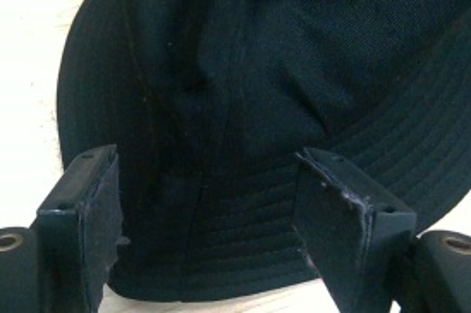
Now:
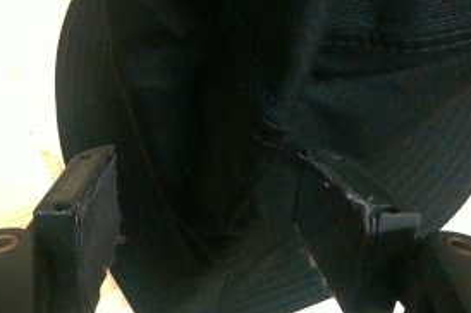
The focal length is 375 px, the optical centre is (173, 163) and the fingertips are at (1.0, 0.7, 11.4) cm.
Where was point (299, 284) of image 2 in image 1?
[284, 266]
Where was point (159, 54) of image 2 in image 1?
out of view
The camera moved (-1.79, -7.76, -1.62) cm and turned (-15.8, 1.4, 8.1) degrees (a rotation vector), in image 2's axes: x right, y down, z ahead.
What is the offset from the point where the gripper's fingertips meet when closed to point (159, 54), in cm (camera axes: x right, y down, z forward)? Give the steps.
Match in image 1: out of view, so can't triangulate
Depth: about 12.9 cm
Right of the camera = (x - centre x) * depth / focal length = (159 - 173) * 12.9 / 375 = -0.5 cm
Down from the camera = (y - centre y) * depth / focal length = (54 - 163) * 12.9 / 375 = -3.7 cm
Offset = (right, down, depth) - fingertips = (-0.5, -3.7, 12.9) - (1.0, 0.7, 11.4) = (-1.5, -4.4, 1.5) cm
Between the fingers? no
